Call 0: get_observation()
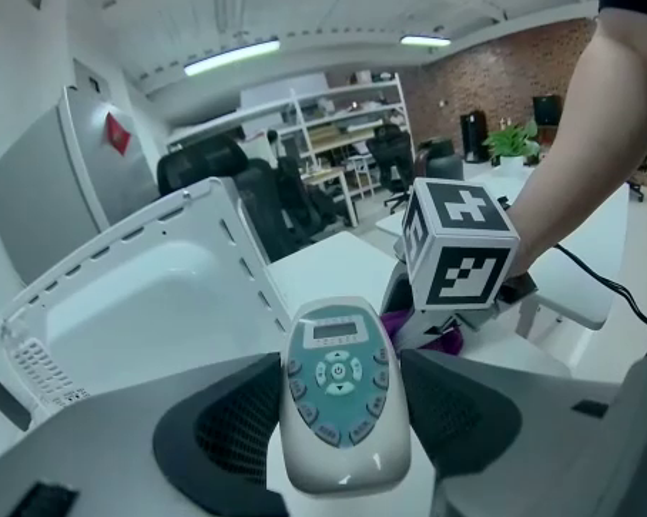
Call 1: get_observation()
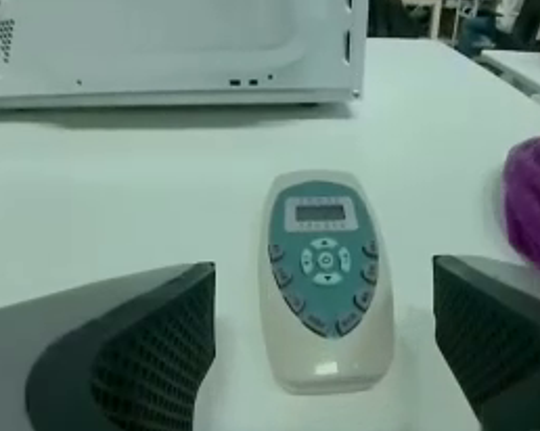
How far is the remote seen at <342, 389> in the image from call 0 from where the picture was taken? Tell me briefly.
Approximately 8.0 centimeters.

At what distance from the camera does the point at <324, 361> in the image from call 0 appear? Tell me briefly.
I'd estimate 8.9 centimeters.

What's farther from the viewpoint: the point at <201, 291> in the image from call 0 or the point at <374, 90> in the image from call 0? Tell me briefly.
The more distant is the point at <374, 90> in the image from call 0.

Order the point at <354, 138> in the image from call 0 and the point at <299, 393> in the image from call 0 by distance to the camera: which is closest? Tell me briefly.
The point at <299, 393> in the image from call 0 is closer to the camera.

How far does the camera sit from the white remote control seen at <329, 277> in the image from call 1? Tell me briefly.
I'd say 12.9 centimeters.

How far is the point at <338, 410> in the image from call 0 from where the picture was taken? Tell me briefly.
Looks like 7.5 centimeters.

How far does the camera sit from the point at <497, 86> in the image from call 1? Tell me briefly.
About 32.8 centimeters.

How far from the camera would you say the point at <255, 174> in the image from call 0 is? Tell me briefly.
Roughly 83.4 centimeters.

